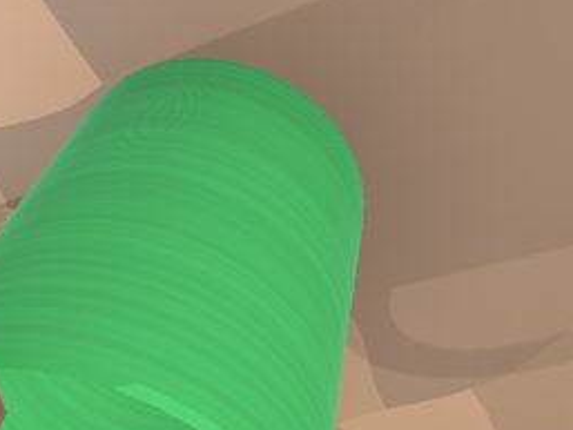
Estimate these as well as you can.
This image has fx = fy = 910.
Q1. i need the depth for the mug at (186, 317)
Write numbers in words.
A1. Fourteen centimetres

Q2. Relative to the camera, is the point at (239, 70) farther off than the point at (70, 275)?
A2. Yes

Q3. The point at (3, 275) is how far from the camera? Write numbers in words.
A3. Fourteen centimetres

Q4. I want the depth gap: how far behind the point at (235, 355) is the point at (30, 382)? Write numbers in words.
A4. Six centimetres

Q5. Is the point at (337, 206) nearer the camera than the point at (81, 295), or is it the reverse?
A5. The point at (81, 295)

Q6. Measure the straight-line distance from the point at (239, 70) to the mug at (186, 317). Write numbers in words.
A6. Nine centimetres

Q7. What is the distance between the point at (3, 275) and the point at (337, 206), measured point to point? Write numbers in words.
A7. Eight centimetres

